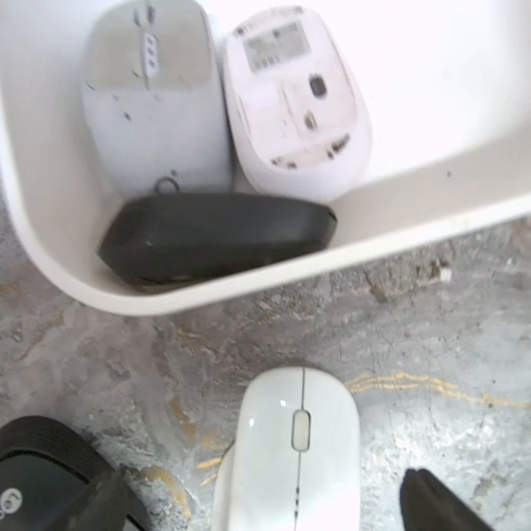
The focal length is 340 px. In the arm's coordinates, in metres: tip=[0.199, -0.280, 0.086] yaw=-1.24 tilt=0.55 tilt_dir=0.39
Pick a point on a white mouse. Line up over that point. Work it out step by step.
White mouse: pixel (292, 473)
Where the gripper would land: (268, 425)
Offset right in the picture ≈ 0.011 m
Offset up in the picture ≈ -0.018 m
Picture right, in the arm's axes = (cos(yaw), sin(yaw)) = (cos(-1.24), sin(-1.24)) = (0.325, -0.946)
Picture up, in the arm's axes = (-sin(yaw), cos(yaw)) = (0.946, 0.325)
Move = offset right · picture right + offset up · picture up = 0.011 · (0.325, -0.946) + (-0.018) · (0.946, 0.325) = (-0.013, -0.016) m
New position = tip + move = (0.199, -0.280) + (-0.013, -0.016) = (0.186, -0.296) m
Length of the move = √((-0.013)² + (-0.016)²) = 0.021 m
Lined up already (within 0.02 m)? 0.021 ≥ 0.02, so no
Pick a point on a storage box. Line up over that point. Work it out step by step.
Storage box: pixel (521, 118)
Where the gripper would land: (268, 425)
Offset right in the picture ≈ 0.130 m
Offset up in the picture ≈ 0.137 m
Picture right, in the arm's axes = (cos(yaw), sin(yaw)) = (cos(-1.24), sin(-1.24)) = (0.325, -0.946)
Picture up, in the arm's axes = (-sin(yaw), cos(yaw)) = (0.946, 0.325)
Move = offset right · picture right + offset up · picture up = 0.130 · (0.325, -0.946) + 0.137 · (0.946, 0.325) = (0.172, -0.078) m
New position = tip + move = (0.199, -0.280) + (0.172, -0.078) = (0.371, -0.358) m
Length of the move = √(0.172² + (-0.078)²) = 0.189 m
Lined up already (within 0.02 m)? 0.189 ≥ 0.02, so no
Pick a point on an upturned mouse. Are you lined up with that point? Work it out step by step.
Upturned mouse: pixel (295, 102)
Where the gripper would land: (268, 425)
Offset right in the picture ≈ 0.013 m
Offset up in the picture ≈ 0.130 m
Picture right, in the arm's axes = (cos(yaw), sin(yaw)) = (cos(-1.24), sin(-1.24)) = (0.325, -0.946)
Picture up, in the arm's axes = (-sin(yaw), cos(yaw)) = (0.946, 0.325)
Move = offset right · picture right + offset up · picture up = 0.013 · (0.325, -0.946) + 0.130 · (0.946, 0.325) = (0.127, 0.030) m
New position = tip + move = (0.199, -0.280) + (0.127, 0.030) = (0.326, -0.250) m
Length of the move = √(0.127² + 0.030²) = 0.130 m
Lined up (within 0.02 m)? 0.130 ≥ 0.02, so no
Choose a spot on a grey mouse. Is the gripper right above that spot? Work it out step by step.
Grey mouse: pixel (149, 86)
Where the gripper would land: (268, 425)
Offset right in the picture ≈ -0.048 m
Offset up in the picture ≈ 0.134 m
Picture right, in the arm's axes = (cos(yaw), sin(yaw)) = (cos(-1.24), sin(-1.24)) = (0.325, -0.946)
Picture up, in the arm's axes = (-sin(yaw), cos(yaw)) = (0.946, 0.325)
Move = offset right · picture right + offset up · picture up = -0.048 · (0.325, -0.946) + 0.134 · (0.946, 0.325) = (0.111, 0.089) m
New position = tip + move = (0.199, -0.280) + (0.111, 0.089) = (0.310, -0.191) m
Length of the move = √(0.111² + 0.089²) = 0.142 m
Lined up (within 0.02 m)? 0.142 ≥ 0.02, so no
